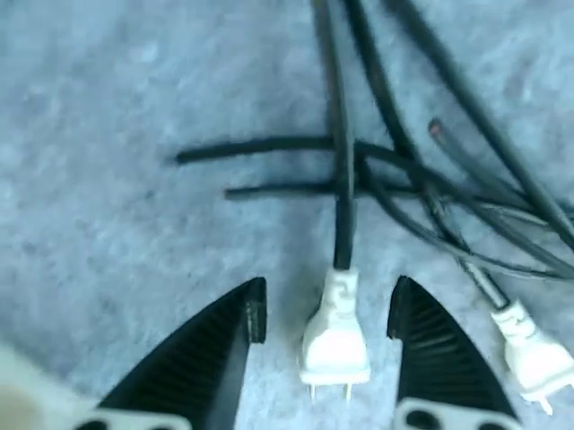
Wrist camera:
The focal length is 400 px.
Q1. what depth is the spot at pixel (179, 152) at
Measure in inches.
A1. 4.4 inches

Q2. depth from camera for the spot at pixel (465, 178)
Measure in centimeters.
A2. 12.6 centimeters

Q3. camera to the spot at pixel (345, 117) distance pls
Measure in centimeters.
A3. 11.5 centimeters

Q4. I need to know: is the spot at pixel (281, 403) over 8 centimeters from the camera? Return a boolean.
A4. True

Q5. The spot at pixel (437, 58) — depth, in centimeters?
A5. 11.1 centimeters

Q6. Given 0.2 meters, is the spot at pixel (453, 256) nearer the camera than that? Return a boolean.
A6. True

